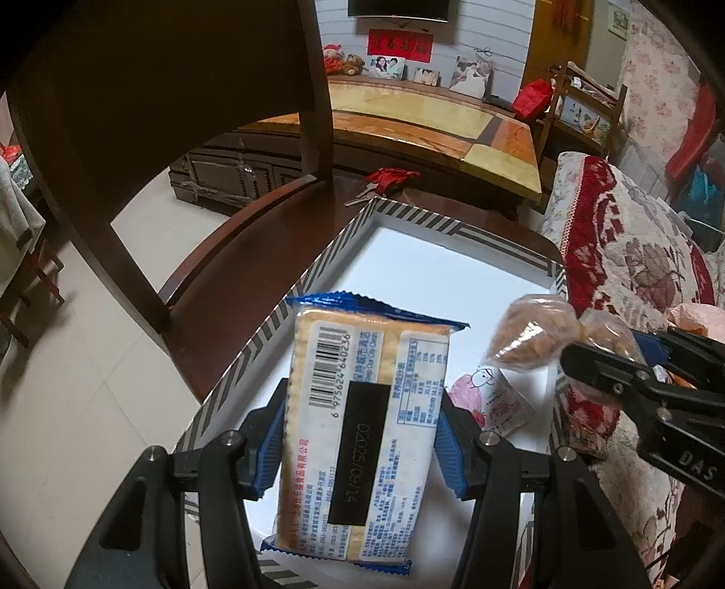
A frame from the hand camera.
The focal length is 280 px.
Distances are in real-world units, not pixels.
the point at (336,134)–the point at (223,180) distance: 57.4 cm
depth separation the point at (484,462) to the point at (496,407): 9.4 cm
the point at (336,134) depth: 51.6 cm
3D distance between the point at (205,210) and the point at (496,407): 130.6 cm
